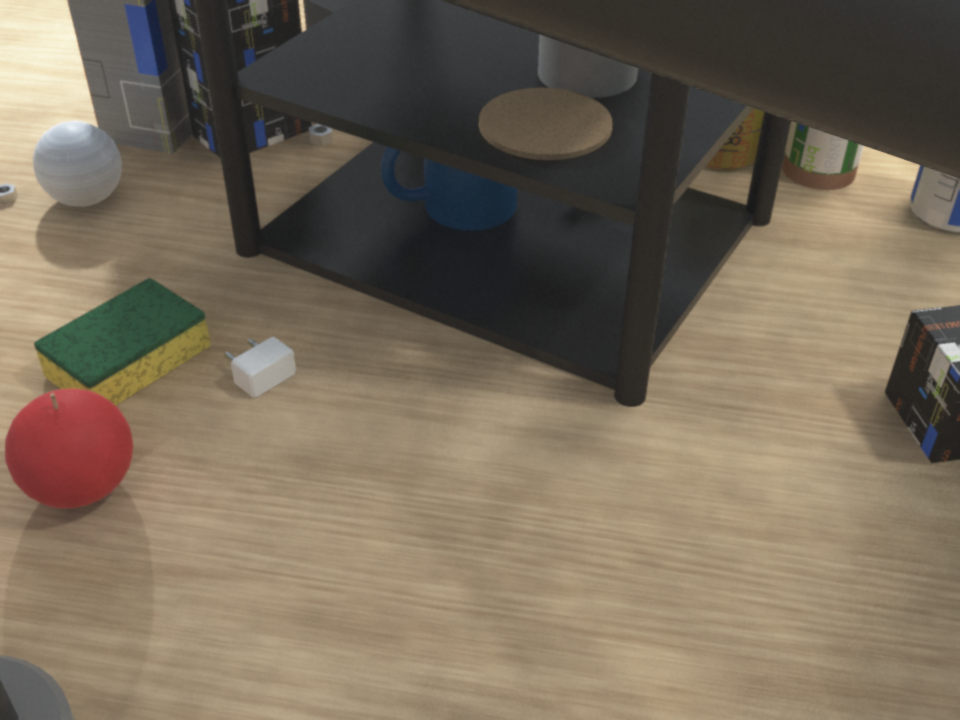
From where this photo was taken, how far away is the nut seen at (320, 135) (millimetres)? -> 980 mm.
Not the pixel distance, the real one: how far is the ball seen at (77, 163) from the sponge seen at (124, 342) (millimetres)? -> 204 mm.
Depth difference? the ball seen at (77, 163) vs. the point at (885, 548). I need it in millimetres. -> 214 mm.
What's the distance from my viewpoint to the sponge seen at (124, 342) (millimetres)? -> 739 mm.
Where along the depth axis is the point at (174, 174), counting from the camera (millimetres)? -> 950 mm.
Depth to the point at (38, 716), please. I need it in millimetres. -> 530 mm.
